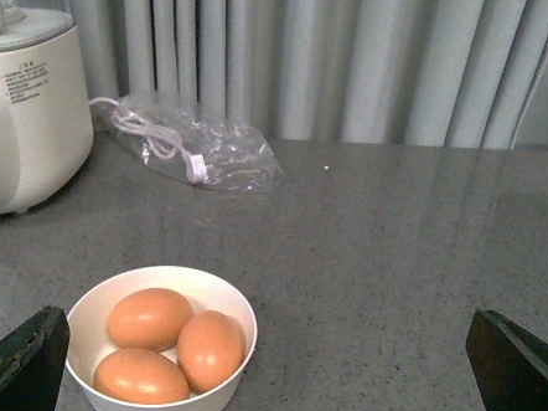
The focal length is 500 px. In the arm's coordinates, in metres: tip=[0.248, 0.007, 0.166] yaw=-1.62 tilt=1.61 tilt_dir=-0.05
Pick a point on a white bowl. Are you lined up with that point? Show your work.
White bowl: at (208, 292)
Where the gripper would land if lowered vertically: below the picture
Gap right in the picture ≈ -0.018 m
Gap up in the picture ≈ 0.202 m
Picture right, in the arm's axes = (cos(yaw), sin(yaw)) = (cos(-1.62), sin(-1.62)) = (-0.049, -0.999)
Picture up, in the arm's axes = (-sin(yaw), cos(yaw)) = (0.999, -0.049)
Move = gap right * picture right + gap up * picture up = -0.018 * (-0.049, -0.999) + 0.202 * (0.999, -0.049) = (0.203, 0.008) m
Goal = tip + move = (0.248, 0.007) + (0.203, 0.008) = (0.451, 0.015) m
Distance to move = sqrt(0.203^2 + 0.008^2) = 0.203 m
Lined up (within 0.02 m)? 0.203 >= 0.02, so no
